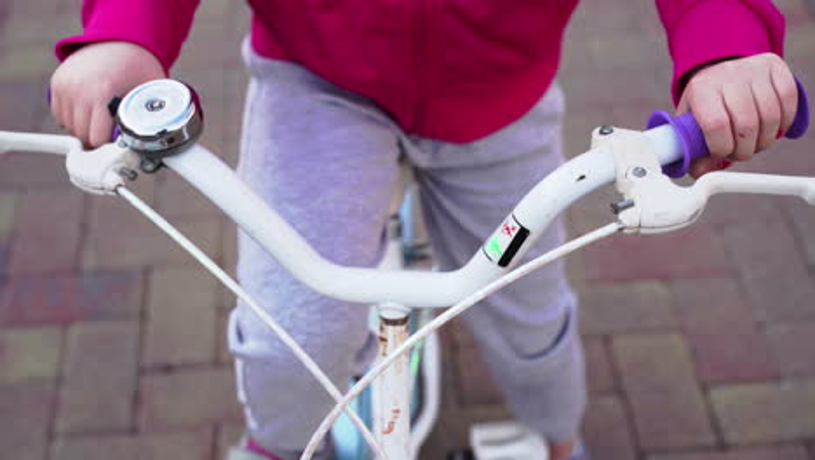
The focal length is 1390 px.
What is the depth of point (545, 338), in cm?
136.7
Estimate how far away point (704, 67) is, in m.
0.982
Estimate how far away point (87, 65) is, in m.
0.982
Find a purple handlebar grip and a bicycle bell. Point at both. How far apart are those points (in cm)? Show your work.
Purple handlebar grip: pixel (699, 136), depth ≈ 92.2 cm
Bicycle bell: pixel (159, 119), depth ≈ 90.3 cm
Offset across the image ≈ 35.5 cm
Depth offset = 92.2 - 90.3 = 1.9 cm
Total distance = √(offset across the image² + depth offset²) = √(35.5² + 1.9²) = 35.6 cm
